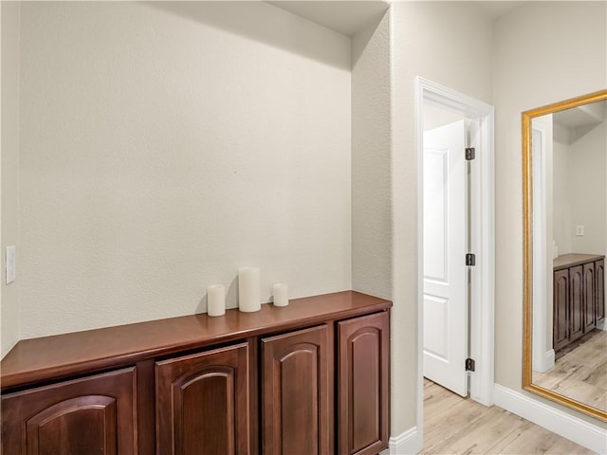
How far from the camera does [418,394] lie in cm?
189

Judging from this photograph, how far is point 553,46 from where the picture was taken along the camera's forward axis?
2049 millimetres

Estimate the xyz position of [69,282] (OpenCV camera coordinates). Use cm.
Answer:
(-96, 23, 131)

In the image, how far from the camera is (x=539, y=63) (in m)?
2.12

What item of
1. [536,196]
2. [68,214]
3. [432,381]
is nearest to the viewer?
[68,214]

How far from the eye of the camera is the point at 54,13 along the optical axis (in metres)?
1.29

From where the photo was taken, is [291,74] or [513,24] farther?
[513,24]

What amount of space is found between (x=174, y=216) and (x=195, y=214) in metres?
0.10

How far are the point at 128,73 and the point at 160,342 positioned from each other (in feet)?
3.83

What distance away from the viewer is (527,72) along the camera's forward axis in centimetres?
218

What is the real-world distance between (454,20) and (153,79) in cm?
192

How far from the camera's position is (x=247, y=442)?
4.38 ft

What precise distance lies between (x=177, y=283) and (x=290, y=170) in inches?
33.8

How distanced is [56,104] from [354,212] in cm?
157

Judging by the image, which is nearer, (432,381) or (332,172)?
(332,172)

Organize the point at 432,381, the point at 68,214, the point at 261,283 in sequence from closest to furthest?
the point at 68,214, the point at 261,283, the point at 432,381

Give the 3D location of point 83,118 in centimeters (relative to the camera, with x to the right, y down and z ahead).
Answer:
(-92, -45, 134)

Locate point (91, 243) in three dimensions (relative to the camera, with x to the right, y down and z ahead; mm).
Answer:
(-891, 66, 1343)

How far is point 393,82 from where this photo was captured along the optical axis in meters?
1.78

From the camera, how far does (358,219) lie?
6.60 ft

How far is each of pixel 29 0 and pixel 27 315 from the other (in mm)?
1232

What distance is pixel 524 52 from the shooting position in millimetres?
2197

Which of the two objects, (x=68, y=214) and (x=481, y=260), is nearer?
(x=68, y=214)
